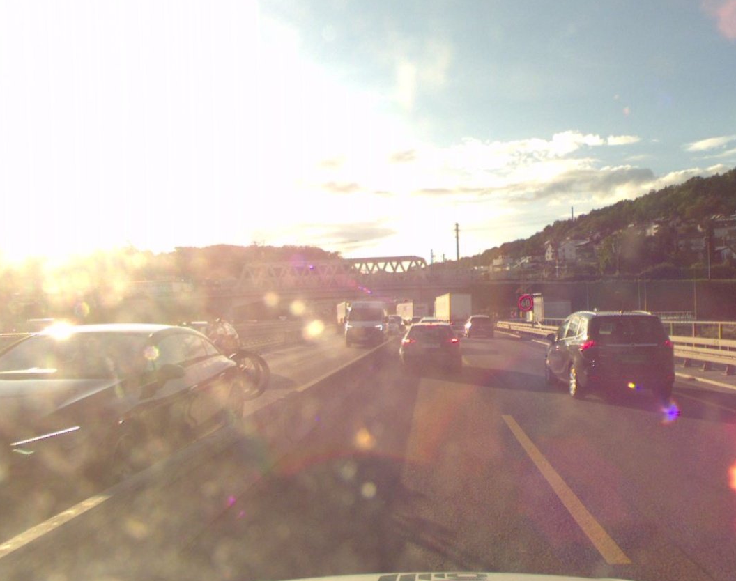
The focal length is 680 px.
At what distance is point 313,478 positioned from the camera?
6.55 meters

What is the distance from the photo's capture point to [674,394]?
1142cm

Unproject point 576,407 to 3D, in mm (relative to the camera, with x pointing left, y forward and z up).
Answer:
(-3575, 11119, -1960)

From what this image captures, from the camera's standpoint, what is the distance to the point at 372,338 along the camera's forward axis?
3628 centimetres

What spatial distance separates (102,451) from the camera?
5.71 metres

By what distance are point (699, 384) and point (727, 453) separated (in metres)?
8.09

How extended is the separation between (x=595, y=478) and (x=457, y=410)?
15.7 feet

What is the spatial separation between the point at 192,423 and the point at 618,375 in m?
7.18

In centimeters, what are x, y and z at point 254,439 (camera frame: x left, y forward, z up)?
(106, 657, -142)

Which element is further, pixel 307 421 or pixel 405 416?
pixel 405 416

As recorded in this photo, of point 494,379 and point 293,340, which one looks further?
point 293,340

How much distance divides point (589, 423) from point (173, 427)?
5.77 m

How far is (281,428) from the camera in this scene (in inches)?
307

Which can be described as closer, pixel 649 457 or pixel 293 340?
pixel 649 457

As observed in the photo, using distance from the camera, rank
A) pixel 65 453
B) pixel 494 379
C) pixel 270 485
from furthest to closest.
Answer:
pixel 494 379, pixel 270 485, pixel 65 453

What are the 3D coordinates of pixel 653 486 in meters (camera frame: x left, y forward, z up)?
(-2.57, 5.79, -1.74)

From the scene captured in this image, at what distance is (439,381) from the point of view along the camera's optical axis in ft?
53.7

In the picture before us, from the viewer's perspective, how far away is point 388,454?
25.1 feet

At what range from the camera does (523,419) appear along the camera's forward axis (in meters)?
9.90

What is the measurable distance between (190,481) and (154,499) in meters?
0.64

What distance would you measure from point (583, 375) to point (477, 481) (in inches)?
224

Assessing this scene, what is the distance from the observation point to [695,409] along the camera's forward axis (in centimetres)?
1041

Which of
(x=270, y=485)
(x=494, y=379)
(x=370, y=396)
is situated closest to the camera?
(x=270, y=485)
